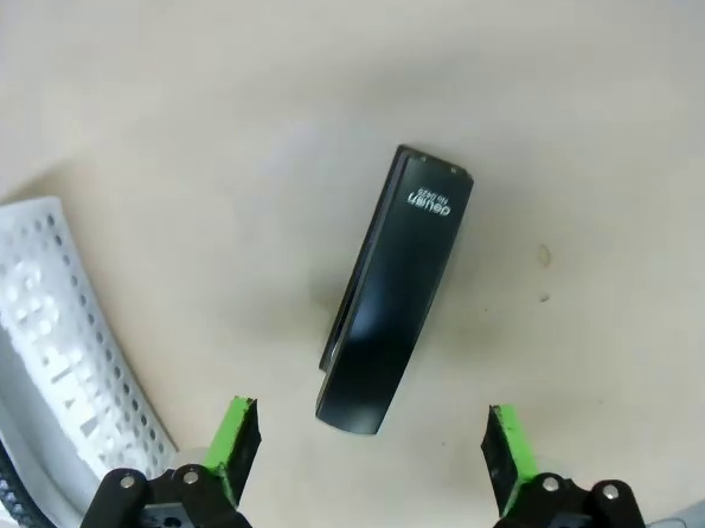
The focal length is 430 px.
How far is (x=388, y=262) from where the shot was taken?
15.7cm

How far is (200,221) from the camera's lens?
202 millimetres

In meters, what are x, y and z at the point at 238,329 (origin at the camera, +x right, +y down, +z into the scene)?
(-0.061, 0.035, 0.221)

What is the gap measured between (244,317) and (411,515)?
0.608 feet

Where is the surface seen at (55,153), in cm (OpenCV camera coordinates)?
(-16.7, -6.4, 19.5)

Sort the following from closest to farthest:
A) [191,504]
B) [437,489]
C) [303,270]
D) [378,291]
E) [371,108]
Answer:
[191,504] → [378,291] → [371,108] → [303,270] → [437,489]

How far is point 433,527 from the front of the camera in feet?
0.880

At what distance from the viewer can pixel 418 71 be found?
17.3 centimetres

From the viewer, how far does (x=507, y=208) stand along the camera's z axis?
19.0 cm

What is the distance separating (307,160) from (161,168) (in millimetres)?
74

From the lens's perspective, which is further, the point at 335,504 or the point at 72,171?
the point at 335,504

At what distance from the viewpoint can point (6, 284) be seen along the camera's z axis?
14.9cm

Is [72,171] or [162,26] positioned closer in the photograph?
[162,26]

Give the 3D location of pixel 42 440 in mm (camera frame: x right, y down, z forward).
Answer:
(-173, 97, 178)

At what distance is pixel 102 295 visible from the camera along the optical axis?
0.726 ft

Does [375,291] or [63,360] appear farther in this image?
[63,360]

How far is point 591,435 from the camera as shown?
23.1 centimetres

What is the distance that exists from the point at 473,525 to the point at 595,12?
0.333m

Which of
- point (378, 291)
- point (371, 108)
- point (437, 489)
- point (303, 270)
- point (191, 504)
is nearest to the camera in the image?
point (191, 504)

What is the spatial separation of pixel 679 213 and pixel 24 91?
1.231 ft

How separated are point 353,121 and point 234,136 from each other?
5.6 centimetres

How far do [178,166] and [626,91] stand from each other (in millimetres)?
222

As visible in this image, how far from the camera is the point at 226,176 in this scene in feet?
0.637
